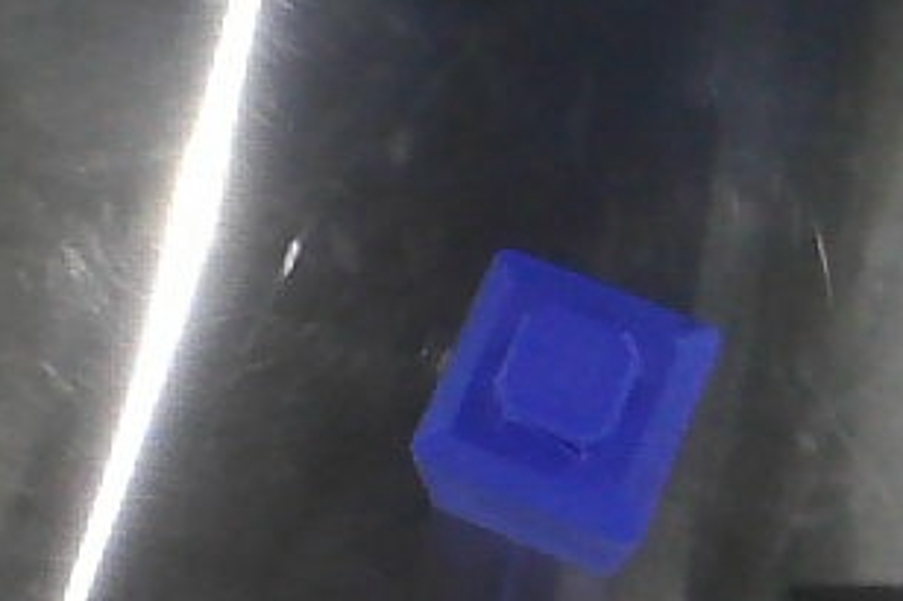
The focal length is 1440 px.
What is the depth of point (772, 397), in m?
0.32
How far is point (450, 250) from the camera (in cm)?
34.1
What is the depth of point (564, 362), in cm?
26.5
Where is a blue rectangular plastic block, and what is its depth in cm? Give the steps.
Location: (564, 400)
Edge pixels: (449, 368), (672, 457)
Apparent size = sqrt((672 - 449)^2 + (457 - 368)^2) = 240 px
Physical size ≈ 4.4 cm
Distance = focal length * physical size / apparent size = 1440 * 4.4 / 240 = 26.4 cm
